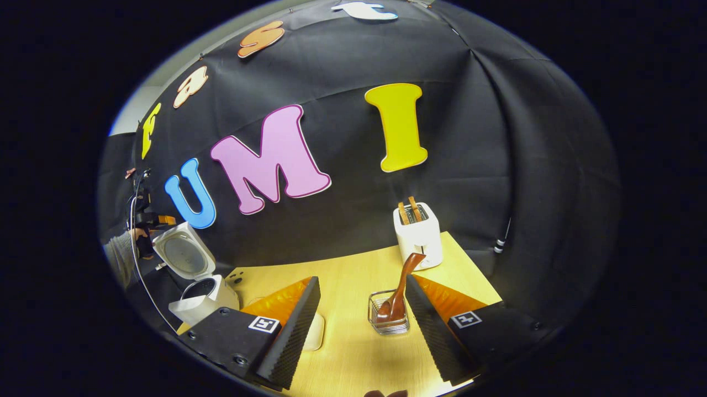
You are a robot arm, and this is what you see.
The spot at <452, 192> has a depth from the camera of twenty-two inches.
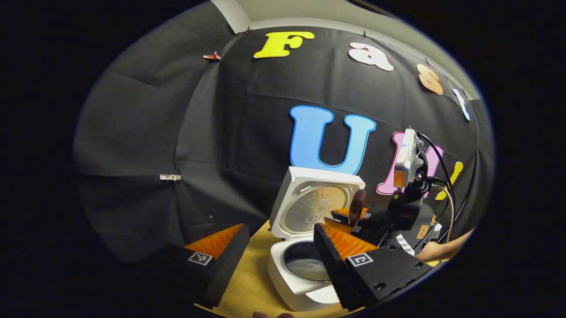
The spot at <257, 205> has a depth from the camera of twenty-seven inches.
